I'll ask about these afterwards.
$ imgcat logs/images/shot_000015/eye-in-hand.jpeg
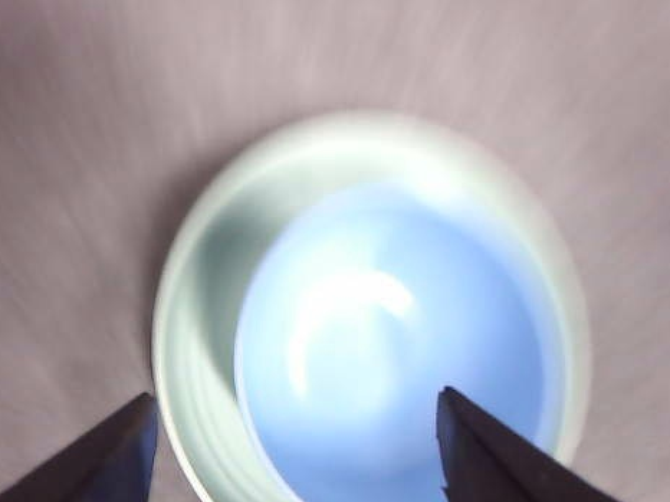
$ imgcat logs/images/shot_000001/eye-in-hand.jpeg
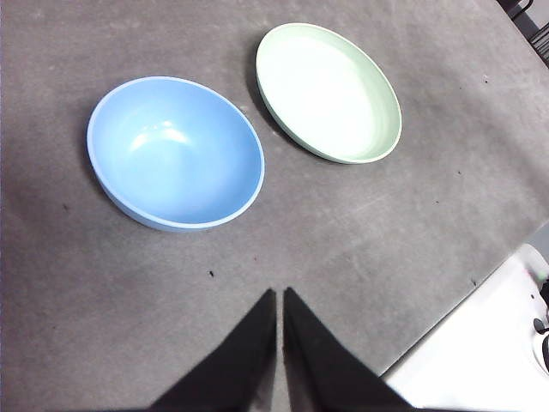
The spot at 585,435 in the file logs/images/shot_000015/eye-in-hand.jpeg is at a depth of 344 millimeters.
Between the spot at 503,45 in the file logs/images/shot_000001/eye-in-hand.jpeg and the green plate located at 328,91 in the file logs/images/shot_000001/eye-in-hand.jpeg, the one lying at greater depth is the spot at 503,45 in the file logs/images/shot_000001/eye-in-hand.jpeg.
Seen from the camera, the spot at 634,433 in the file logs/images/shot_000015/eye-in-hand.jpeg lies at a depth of 351 millimeters.
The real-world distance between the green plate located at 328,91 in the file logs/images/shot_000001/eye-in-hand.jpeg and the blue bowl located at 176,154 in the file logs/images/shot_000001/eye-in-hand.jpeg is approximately 233 millimeters.
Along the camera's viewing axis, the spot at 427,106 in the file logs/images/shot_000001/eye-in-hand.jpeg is 590 millimeters out.
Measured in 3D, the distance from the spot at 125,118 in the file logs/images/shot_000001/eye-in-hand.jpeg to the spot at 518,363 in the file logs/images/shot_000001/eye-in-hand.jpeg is 487 millimeters.
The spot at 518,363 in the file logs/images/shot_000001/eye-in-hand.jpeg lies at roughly 445 millimeters from the camera.
